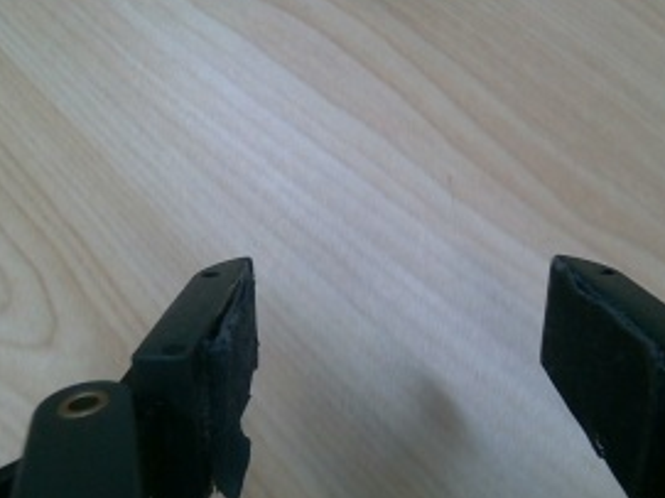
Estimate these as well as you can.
1. Which is farther from the spot the photo was taken from, pixel <266, 496> or pixel <288, 23>? Tell me briefly.
Pixel <288, 23> is the farther one.
2. distance from camera to pixel <398, 256>? Tell me briefly.
Around 5.5 inches.
3. Straight-line distance, pixel <288, 23> to pixel <398, 256>? Tell me briefly.
Approximately 3.4 inches.
4. Which one is deeper in the image, pixel <388, 251> or pixel <604, 391>? Tell me briefly.
Pixel <388, 251> sits farther back.
5. I need to know which is nearer the camera, pixel <94, 69> or pixel <158, 418>. Tell me briefly.
Pixel <158, 418> sits closer.
